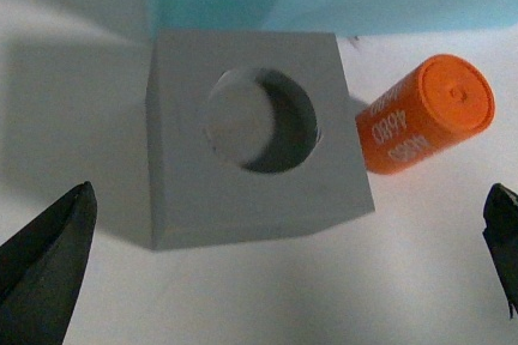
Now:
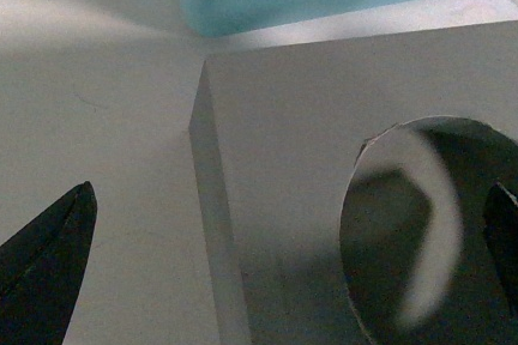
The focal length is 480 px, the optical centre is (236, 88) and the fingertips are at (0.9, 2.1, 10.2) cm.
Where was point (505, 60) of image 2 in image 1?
[296, 47]
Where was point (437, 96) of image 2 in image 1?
[261, 57]
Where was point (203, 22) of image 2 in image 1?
[160, 34]
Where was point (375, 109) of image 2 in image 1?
[231, 59]
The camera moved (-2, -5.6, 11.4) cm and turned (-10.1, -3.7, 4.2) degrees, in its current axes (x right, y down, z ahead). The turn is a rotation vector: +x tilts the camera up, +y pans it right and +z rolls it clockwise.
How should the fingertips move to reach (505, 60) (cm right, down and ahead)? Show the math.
In image 1: (296, 47)
Lens distortion: small
Without the rotation = (296, 47) rotated by (10.1, 3.7, -4.2) degrees = (324, -47)
Shift in x = 324 - 505 = -181 px
Pixels from centre = 324 - 236 = 88 px
Depth = (focal length × move right - pixels from centre × move ahead) / shift = (480 × (-2) - 88 × 11.4) / (-181) = (-960 - 1003.2) / (-181) = -1963.2 / (-181) = 10.8 cm
Right of the camera = (x - centre x) × depth / focal length = (505 - 236) × 10.8 / 480 = 6.1 cm
Down from the camera = (y - centre y) × depth / focal length = (60 - 88) × 10.8 / 480 = -0.6 cm
Offset = (right, down, depth) - fingertips = (6.1, -0.6, 10.8) - (0.9, 2.1, 10.2) = (5.2, -2.7, 0.6) cm
Would closing now pinch that exact spot? no
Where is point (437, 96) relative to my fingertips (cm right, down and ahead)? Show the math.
In image 1: (261, 57)
Lens distortion: small
Without the rotation = (261, 57) rotated by (10.1, 3.7, -4.2) degrees = (288, -33)
Shift in x = 288 - 437 = -149 px
Pixels from centre = 288 - 236 = 52 px
Depth = (focal length × move right - pixels from centre × move ahead) / shift = (480 × (-2) - 52 × 11.4) / (-149) = (-960 - 592.8) / (-149) = -1552.8 / (-149) = 10.4 cm
Right of the camera = (x - centre x) × depth / focal length = (437 - 236) × 10.4 / 480 = 4.4 cm
Down from the camera = (y - centre y) × depth / focal length = (96 - 88) × 10.4 / 480 = 0.2 cm
Offset = (right, down, depth) - fingertips = (4.4, 0.2, 10.4) - (0.9, 2.1, 10.2) = (3.5, -1.9, 0.2) cm
Would closing now pinch that exact spot? maybe
